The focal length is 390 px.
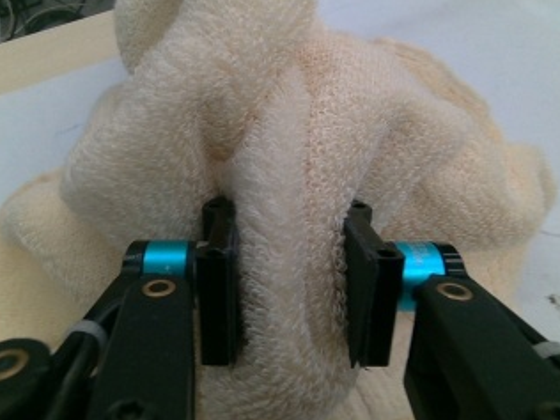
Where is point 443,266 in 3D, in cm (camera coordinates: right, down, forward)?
(3.3, 1.2, 8.2)

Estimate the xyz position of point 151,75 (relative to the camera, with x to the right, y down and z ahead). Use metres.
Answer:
(-0.031, -0.033, 0.090)

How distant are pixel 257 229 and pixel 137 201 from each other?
36mm

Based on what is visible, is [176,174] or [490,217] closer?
[176,174]

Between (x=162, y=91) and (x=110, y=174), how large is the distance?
0.025 m

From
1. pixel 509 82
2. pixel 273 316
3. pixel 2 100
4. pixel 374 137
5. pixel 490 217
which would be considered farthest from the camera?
pixel 509 82

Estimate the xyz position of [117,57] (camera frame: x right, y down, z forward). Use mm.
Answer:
(-107, -100, 244)

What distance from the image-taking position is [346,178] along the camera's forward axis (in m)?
0.101

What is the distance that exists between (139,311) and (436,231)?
10.8cm

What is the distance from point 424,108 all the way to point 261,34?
5.4 centimetres

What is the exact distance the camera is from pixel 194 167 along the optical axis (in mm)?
103

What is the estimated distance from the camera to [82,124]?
213 millimetres

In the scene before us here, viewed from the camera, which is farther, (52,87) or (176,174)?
(52,87)

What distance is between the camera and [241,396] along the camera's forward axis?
3.57 inches

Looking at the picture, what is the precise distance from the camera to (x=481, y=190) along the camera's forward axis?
0.426ft

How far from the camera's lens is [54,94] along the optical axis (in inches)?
8.80

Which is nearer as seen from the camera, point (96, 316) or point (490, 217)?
point (96, 316)

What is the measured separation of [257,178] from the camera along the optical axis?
9.4cm

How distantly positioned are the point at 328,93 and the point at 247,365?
73mm

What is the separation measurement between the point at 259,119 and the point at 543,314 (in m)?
0.158

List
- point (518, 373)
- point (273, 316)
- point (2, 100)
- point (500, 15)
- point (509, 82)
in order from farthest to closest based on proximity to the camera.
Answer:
1. point (500, 15)
2. point (509, 82)
3. point (2, 100)
4. point (273, 316)
5. point (518, 373)

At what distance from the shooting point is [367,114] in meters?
0.106

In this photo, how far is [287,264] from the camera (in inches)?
3.53
